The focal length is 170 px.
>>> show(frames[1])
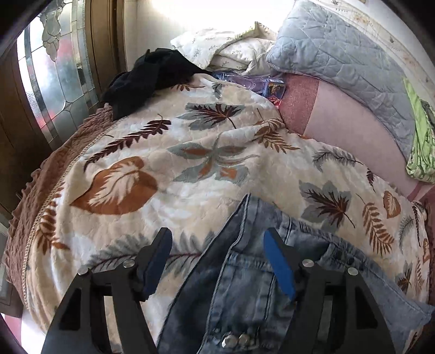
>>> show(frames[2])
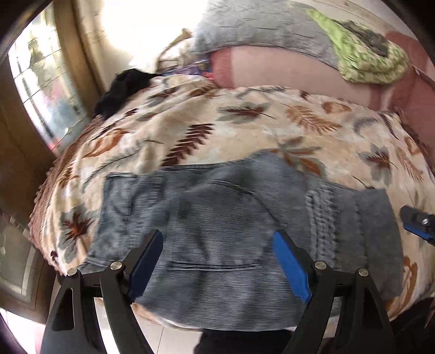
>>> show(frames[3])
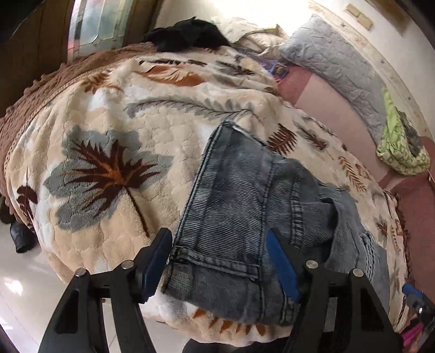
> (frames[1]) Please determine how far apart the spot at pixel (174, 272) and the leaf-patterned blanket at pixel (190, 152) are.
~203 mm
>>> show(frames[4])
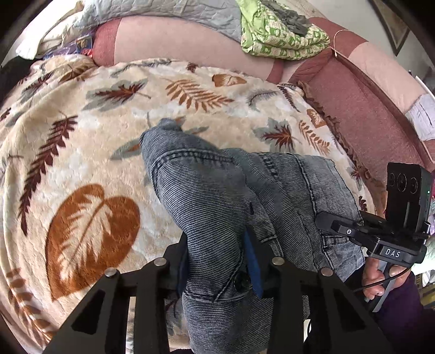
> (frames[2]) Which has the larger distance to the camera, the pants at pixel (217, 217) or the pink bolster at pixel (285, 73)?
the pink bolster
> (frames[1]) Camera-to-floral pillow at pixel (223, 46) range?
~348 mm
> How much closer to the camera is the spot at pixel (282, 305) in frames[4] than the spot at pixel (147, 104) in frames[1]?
346 mm
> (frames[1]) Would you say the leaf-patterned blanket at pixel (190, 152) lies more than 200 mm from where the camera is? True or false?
true
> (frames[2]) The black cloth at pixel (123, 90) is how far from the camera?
~545 mm
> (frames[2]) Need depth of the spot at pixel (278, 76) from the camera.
~502 mm
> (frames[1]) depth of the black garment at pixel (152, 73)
~368 mm
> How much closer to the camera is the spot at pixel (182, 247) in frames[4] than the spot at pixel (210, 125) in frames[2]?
286 mm
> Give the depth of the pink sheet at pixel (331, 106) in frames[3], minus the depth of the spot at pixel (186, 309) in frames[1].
411 mm
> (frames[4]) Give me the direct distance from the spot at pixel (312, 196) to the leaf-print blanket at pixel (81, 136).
~334 mm
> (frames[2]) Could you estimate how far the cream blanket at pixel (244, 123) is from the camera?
~373 mm
